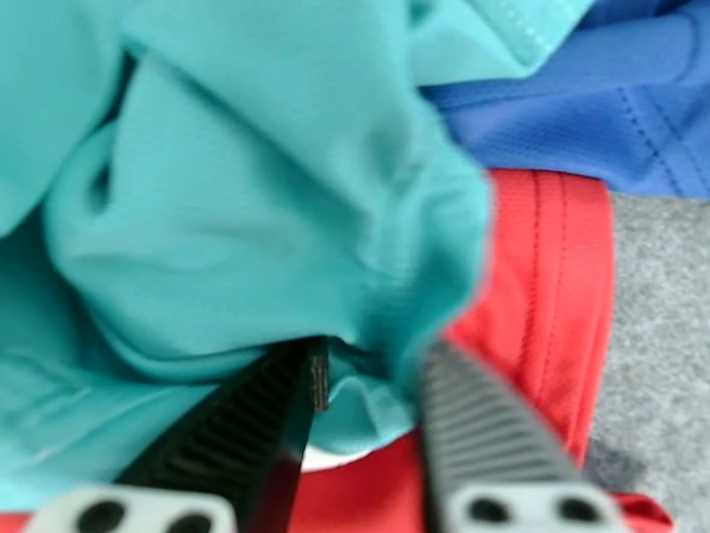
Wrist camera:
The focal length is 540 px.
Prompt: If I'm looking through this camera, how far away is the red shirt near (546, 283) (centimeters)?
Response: The camera is 12.9 cm from the red shirt near (546, 283).

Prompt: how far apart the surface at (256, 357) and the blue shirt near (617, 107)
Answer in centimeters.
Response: 9.8 cm

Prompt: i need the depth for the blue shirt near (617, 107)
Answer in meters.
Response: It's roughly 0.121 m from the lens.

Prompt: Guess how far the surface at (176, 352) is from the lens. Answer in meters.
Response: Close to 0.117 m.

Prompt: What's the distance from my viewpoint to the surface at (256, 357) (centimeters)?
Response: I'd say 12.0 cm.

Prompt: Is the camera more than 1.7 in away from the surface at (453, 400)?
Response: Yes.

